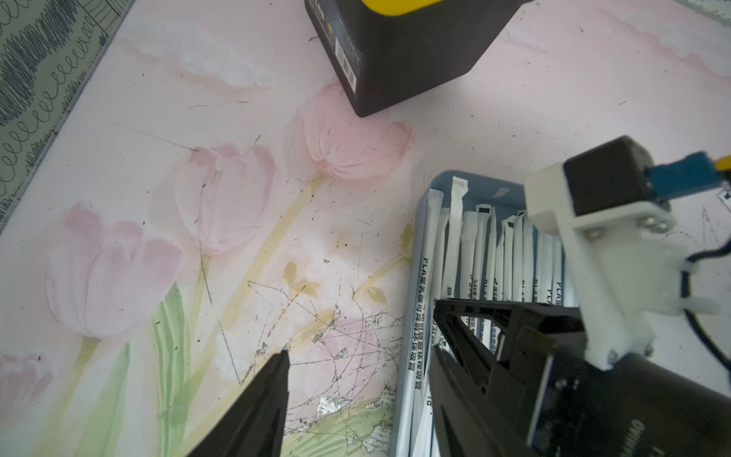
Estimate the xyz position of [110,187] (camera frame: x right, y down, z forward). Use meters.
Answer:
(-0.228, -0.031, 0.231)

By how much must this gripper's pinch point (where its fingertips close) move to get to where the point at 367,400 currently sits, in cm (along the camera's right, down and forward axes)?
(0.5, 9.4, 12.8)

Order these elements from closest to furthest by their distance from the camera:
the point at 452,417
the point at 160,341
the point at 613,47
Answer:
1. the point at 452,417
2. the point at 160,341
3. the point at 613,47

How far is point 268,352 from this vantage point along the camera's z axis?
221 millimetres

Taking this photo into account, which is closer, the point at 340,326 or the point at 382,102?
the point at 340,326

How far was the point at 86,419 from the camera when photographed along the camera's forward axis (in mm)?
200

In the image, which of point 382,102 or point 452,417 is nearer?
point 452,417

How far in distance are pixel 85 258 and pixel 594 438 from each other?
35.5 centimetres

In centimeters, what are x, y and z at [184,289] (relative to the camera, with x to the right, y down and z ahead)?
(-15.5, 5.3, 22.3)

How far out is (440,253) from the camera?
24.1 cm

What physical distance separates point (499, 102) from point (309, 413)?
0.352m

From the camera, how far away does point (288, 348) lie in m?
0.223

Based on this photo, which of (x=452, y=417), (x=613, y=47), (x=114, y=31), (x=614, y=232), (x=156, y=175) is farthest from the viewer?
(x=613, y=47)

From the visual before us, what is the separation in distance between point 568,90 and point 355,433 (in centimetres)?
41.4

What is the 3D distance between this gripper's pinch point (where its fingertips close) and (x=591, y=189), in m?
0.116

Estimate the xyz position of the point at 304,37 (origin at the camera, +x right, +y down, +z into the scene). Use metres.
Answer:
(-0.063, -0.190, 0.279)

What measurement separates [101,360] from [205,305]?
8.6cm

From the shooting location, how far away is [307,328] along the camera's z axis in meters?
0.228

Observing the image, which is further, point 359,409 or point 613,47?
point 613,47

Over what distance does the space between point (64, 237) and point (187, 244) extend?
0.102 metres

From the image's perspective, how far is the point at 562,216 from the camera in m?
0.115

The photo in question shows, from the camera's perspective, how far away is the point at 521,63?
0.303 m

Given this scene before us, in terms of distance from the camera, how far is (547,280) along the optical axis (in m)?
0.251

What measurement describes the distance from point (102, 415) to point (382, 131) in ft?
1.085

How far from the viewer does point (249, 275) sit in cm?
23.0

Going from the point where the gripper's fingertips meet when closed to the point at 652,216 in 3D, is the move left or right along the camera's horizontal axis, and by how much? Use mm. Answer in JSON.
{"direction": "right", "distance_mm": 109}

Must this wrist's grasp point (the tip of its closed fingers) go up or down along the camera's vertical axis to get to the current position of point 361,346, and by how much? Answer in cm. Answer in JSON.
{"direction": "down", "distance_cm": 5.3}
